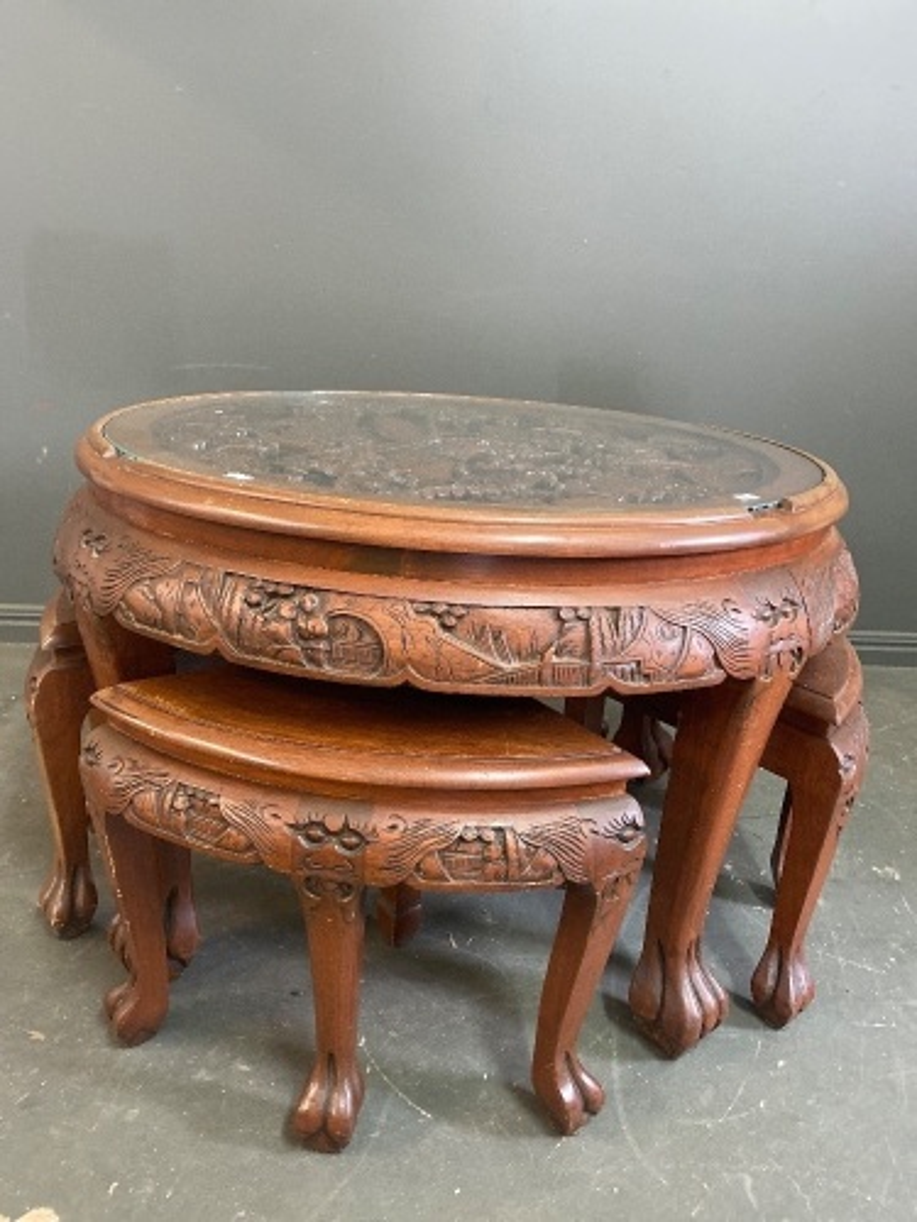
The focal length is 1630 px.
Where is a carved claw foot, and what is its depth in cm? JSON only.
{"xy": [676, 998], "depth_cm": 183.7}
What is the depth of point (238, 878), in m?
2.156
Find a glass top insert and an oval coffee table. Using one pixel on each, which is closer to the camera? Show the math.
Glass top insert: at (458, 450), depth: about 195.1 cm
Oval coffee table: at (458, 590), depth: about 154.7 cm
Comparison: 154.7 < 195.1
Closer: oval coffee table
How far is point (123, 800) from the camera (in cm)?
160.0
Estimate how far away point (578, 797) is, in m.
1.568
